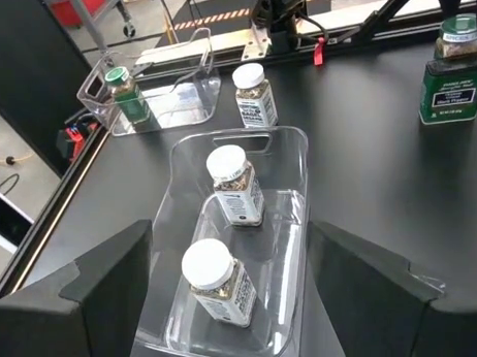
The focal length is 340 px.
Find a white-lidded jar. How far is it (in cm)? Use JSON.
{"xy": [223, 290], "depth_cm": 29.7}
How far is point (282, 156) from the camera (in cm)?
41.5
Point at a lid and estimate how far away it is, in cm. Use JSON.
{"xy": [208, 263], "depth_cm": 29.6}
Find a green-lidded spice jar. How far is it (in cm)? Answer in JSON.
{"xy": [125, 89], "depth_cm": 62.2}
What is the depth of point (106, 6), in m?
2.921
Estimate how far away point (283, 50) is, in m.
0.645
